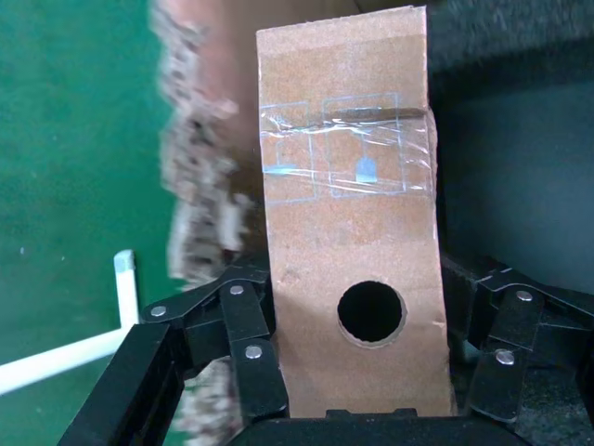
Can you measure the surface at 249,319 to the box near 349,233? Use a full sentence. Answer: The straight-line distance between the surface at 249,319 and the box near 349,233 is 1.6 inches.
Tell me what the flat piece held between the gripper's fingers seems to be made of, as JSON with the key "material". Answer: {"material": "cardboard"}
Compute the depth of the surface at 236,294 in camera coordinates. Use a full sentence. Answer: The surface at 236,294 has a depth from the camera of 4.7 inches.
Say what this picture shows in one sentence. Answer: A black gripper is holding a flat brown piece of cardboard with a round hole in it and clear tape across it.
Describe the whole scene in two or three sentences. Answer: A strip of brown cardboard with a round hole, clear tape and faint blue printing is held between the black fingers of a gripper. On the left is a green surface with a white, stick-like object on it, next to a blurry, ragged brown edge. The right side is mostly dark, with a smooth dark area and a rough, speckled one.
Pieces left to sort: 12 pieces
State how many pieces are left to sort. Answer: There are 12 pieces left to sort.
